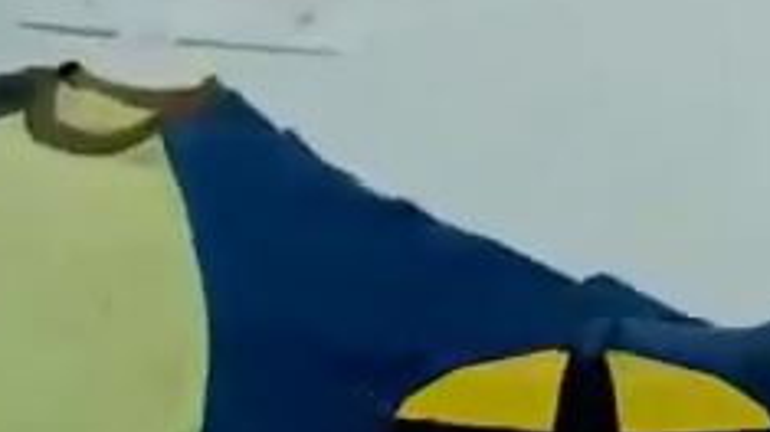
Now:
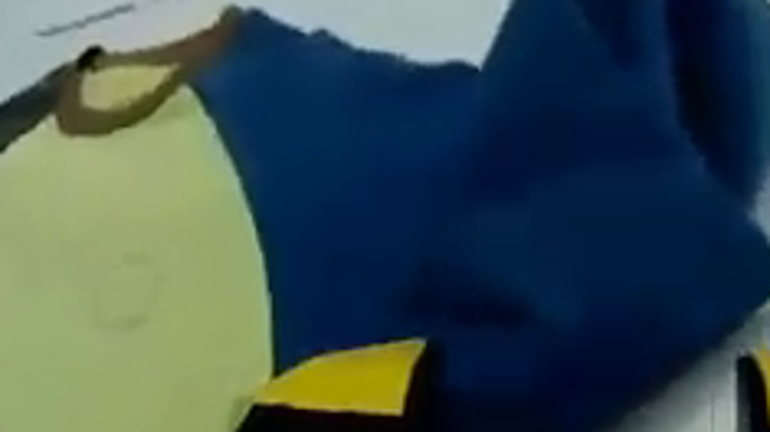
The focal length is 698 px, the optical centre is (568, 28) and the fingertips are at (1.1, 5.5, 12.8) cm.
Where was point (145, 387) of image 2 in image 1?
[78, 401]
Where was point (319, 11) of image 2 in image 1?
[291, 109]
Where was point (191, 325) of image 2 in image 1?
[129, 359]
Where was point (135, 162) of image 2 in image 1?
[98, 190]
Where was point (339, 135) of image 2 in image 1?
[295, 234]
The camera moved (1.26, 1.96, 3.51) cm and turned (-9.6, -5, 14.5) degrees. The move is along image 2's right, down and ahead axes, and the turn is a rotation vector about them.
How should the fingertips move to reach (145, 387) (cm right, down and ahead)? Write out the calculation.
Same point in image 1: (78, 401)
Lens distortion: too large to triangulate
Estimated depth ≈ 15.8 cm
Right of the camera ≈ -12.5 cm
Down from the camera ≈ 10.6 cm
Offset = (right, down, depth) - fingertips = (-12.5, 10.6, 15.8) - (1.1, 5.5, 12.8) = (-13.6, 5.1, 3.0) cm
Is that point where the fingertips would close? no
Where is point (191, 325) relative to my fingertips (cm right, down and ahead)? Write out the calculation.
Same point in image 1: (129, 359)
Lens distortion: too large to triangulate
Estimated depth ≈ 17.4 cm
Right of the camera ≈ -11.4 cm
Down from the camera ≈ 9.0 cm
Offset = (right, down, depth) - fingertips = (-11.4, 9.0, 17.4) - (1.1, 5.5, 12.8) = (-12.5, 3.5, 4.6) cm
Is that point where the fingertips would close? no
